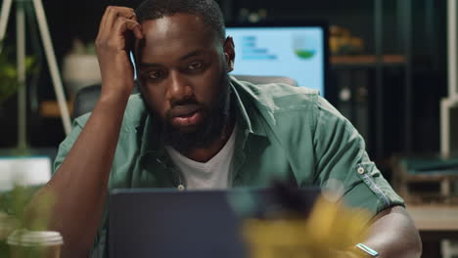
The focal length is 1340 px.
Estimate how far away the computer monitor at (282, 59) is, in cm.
287.3
